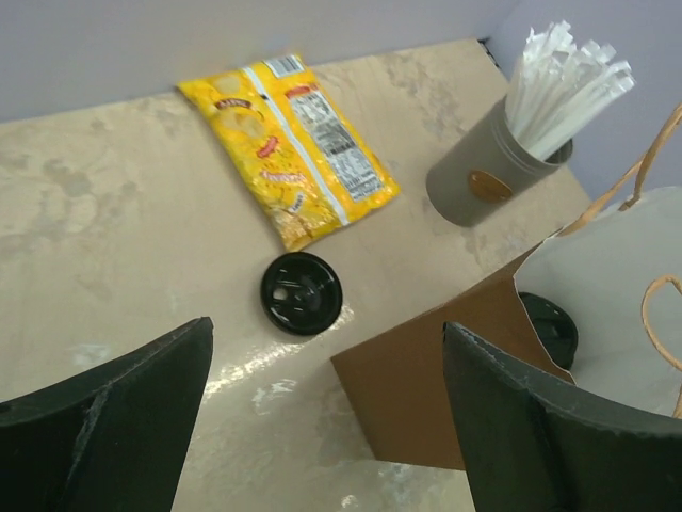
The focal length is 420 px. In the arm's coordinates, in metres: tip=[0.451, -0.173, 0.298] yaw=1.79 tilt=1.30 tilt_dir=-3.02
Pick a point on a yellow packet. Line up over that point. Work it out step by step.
Yellow packet: pixel (302, 159)
Spot straight below the gripper: (234, 405)
Offset right in the image ≈ 0.045 m
Offset up in the image ≈ 0.269 m
Image right, in the arm's axes = (cos(yaw), sin(yaw)) = (cos(1.79), sin(1.79)) = (-0.217, 0.976)
Image up, in the arm's axes = (-sin(yaw), cos(yaw)) = (-0.976, -0.217)
Move = offset right × image right + offset up × image up = 0.045 × (-0.217, 0.976) + 0.269 × (-0.976, -0.217) = (-0.272, -0.014) m
Target = tip + move = (0.451, -0.173) + (-0.272, -0.014) = (0.179, -0.187) m
Length of the move = √((-0.272)² + (-0.014)²) = 0.272 m
Already lined up (within 0.02 m)? 0.272 ≥ 0.02, so no
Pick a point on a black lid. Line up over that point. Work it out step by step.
Black lid: pixel (302, 296)
Spot straight below the gripper: (234, 405)
Offset right in the image ≈ 0.058 m
Offset up in the image ≈ 0.111 m
Image right, in the arm's axes = (cos(yaw), sin(yaw)) = (cos(1.79), sin(1.79)) = (-0.217, 0.976)
Image up, in the arm's axes = (-sin(yaw), cos(yaw)) = (-0.976, -0.217)
Move = offset right × image right + offset up × image up = 0.058 × (-0.217, 0.976) + 0.111 × (-0.976, -0.217) = (-0.121, 0.033) m
Target = tip + move = (0.451, -0.173) + (-0.121, 0.033) = (0.330, -0.140) m
Length of the move = √((-0.121)² + 0.033²) = 0.125 m
Already lined up (within 0.02 m)? 0.125 ≥ 0.02, so no
